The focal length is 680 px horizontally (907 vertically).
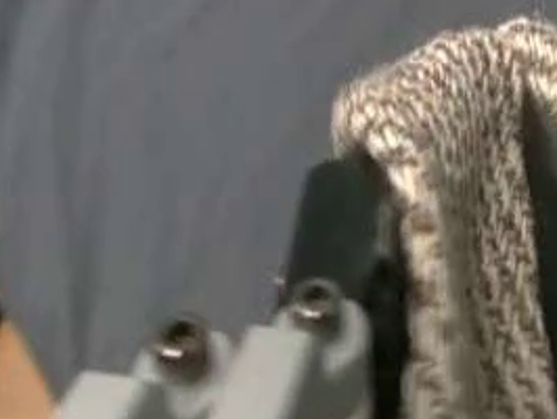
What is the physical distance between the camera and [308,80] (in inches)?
11.49

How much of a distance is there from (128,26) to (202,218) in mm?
94

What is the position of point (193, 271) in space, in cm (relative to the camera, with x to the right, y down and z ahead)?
(-3.1, 1.8, 27.5)

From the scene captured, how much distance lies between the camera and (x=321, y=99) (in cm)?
28.6

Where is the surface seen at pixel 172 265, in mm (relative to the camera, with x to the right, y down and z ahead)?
(-40, 16, 281)

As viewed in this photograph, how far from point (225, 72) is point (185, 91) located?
18 millimetres

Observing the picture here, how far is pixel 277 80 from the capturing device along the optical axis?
297mm

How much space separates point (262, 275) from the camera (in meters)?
0.263

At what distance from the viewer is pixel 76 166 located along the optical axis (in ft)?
1.043

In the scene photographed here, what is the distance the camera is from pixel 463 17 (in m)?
0.280

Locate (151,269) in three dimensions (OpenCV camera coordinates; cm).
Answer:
(-4.9, 1.7, 28.5)

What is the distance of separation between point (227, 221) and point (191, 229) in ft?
0.049

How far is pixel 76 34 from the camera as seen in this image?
1.124ft

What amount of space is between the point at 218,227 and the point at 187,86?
0.058 m

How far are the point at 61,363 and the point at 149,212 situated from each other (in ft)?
0.193

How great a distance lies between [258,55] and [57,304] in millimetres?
116

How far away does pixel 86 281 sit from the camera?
0.988 feet

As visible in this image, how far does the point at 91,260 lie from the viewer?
0.303m
